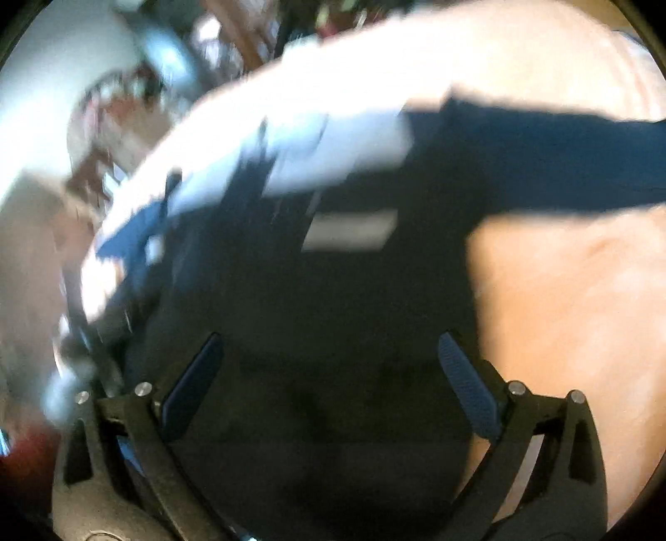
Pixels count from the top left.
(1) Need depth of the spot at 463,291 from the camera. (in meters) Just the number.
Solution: 0.144
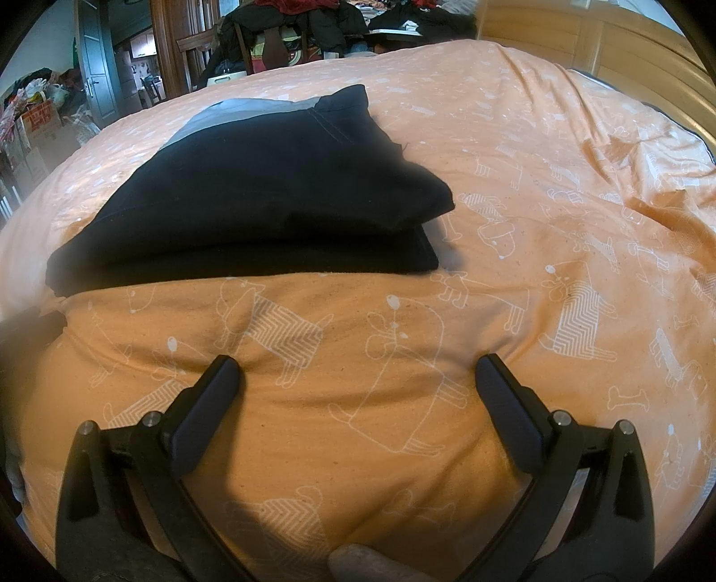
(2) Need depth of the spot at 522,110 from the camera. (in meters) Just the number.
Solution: 0.323
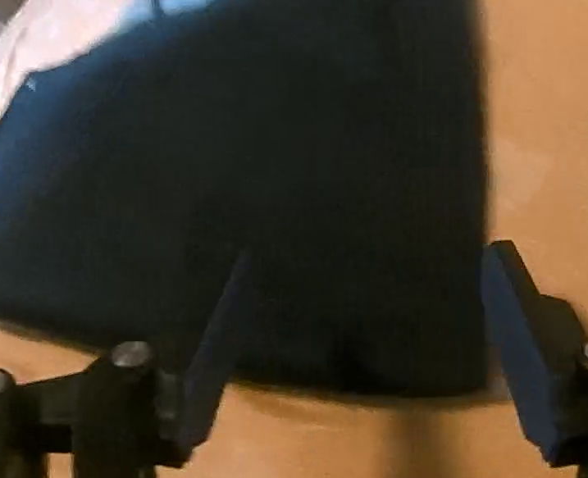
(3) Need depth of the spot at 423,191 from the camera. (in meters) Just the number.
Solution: 0.172
